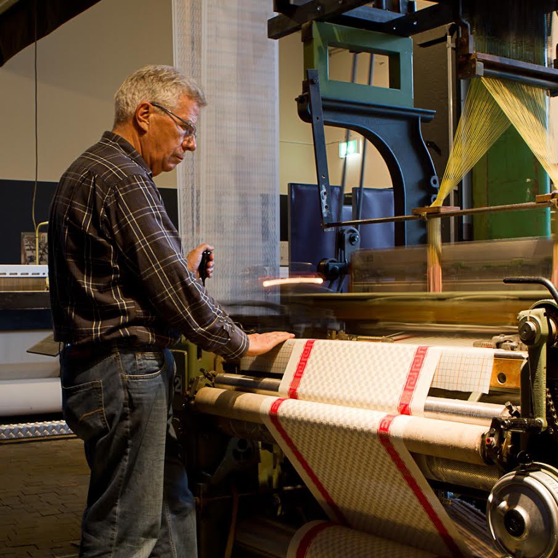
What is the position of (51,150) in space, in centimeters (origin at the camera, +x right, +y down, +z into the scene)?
(-222, -126, 750)

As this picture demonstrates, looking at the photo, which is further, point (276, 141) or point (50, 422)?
point (50, 422)

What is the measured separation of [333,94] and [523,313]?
1404mm

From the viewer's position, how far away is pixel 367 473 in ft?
5.20

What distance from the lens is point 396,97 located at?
2613 mm

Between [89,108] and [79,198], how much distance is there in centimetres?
645

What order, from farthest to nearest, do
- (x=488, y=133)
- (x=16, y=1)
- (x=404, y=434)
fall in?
(x=16, y=1) → (x=488, y=133) → (x=404, y=434)

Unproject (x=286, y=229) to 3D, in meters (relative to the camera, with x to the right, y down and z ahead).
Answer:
(0.07, -0.44, 6.83)

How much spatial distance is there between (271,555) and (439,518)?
559mm

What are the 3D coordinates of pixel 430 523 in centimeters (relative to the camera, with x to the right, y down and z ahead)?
(31, 50, 157)

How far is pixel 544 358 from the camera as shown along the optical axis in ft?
3.96

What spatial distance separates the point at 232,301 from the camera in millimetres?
2436

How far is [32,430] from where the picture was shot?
14.0 ft

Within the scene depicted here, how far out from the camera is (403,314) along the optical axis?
1848 mm

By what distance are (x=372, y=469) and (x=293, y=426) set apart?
198mm

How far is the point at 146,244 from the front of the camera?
63.0 inches

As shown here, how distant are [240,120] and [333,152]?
21.0 ft

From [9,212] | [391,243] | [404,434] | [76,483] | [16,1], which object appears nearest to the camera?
[404,434]

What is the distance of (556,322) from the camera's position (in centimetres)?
123

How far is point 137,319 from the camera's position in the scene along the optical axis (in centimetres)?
164

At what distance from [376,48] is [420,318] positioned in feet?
3.84

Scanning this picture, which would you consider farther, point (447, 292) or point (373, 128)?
point (373, 128)

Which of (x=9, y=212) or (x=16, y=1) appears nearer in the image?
(x=16, y=1)
